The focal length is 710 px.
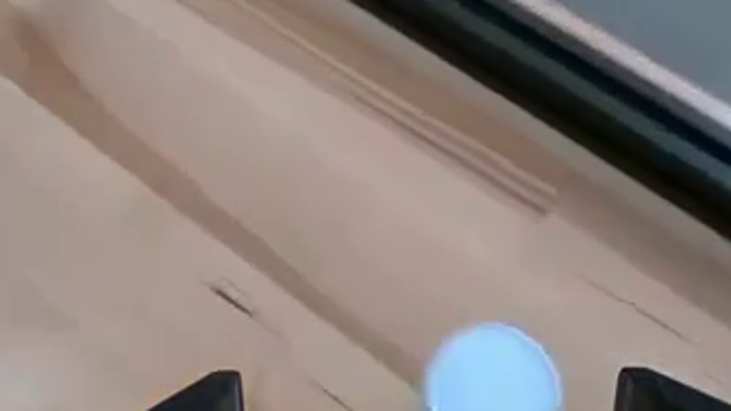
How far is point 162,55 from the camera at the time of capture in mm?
223

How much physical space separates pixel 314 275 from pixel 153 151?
0.061m

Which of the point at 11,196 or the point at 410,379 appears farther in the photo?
the point at 11,196

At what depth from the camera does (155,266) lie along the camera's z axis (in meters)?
0.192

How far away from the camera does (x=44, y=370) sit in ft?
0.588

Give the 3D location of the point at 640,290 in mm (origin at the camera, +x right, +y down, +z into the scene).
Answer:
(76, 24, 193)

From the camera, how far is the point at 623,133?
0.658ft

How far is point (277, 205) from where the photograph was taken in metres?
0.201

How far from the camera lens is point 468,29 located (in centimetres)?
21.3

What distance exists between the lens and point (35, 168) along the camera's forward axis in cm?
20.5

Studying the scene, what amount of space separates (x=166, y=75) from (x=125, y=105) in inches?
0.62

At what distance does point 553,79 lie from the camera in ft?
0.673

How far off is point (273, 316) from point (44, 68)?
10.8cm

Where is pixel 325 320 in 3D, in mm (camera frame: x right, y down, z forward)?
(-11, 31, 187)

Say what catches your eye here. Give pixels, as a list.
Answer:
- small clear medicine bottle (490, 401)

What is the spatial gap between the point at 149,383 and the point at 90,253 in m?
0.042

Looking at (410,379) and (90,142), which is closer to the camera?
(410,379)
